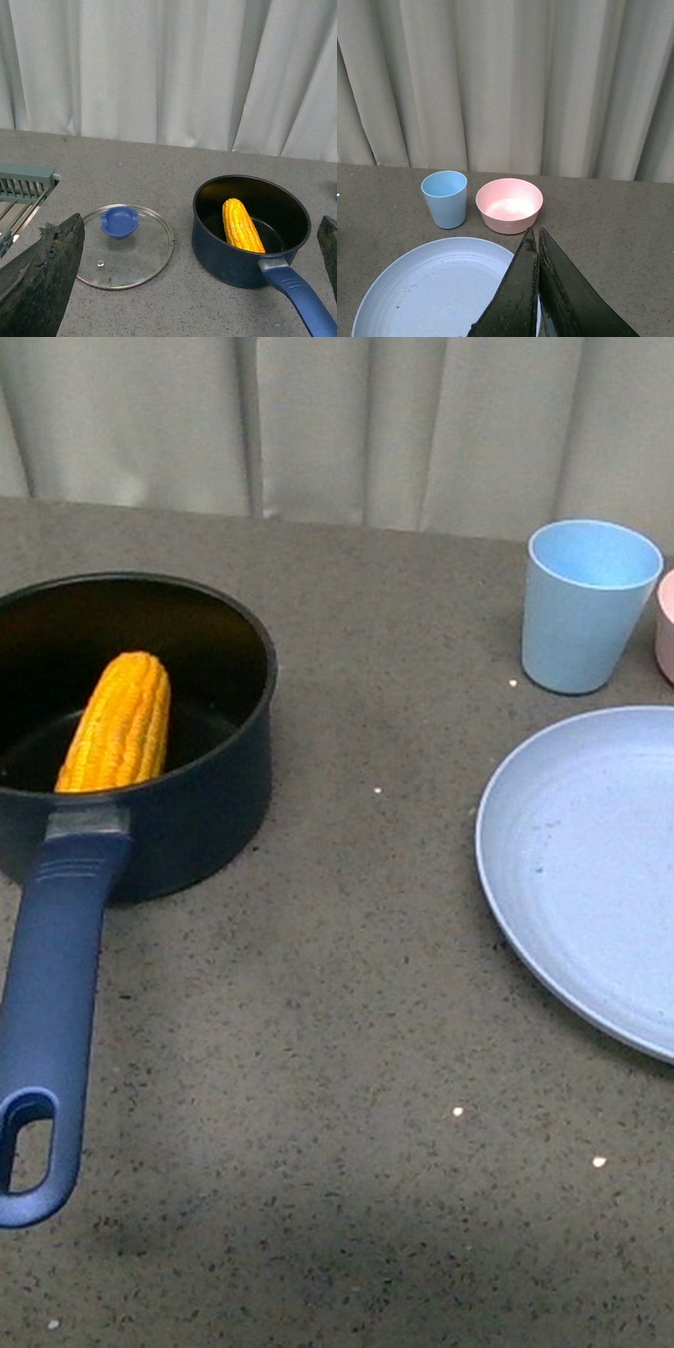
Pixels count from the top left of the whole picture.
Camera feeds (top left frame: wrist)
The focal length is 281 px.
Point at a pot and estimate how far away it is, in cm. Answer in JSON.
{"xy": [229, 263], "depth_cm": 37.0}
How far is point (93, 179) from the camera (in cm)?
59.8
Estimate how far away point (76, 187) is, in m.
0.574
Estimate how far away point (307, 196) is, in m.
0.596
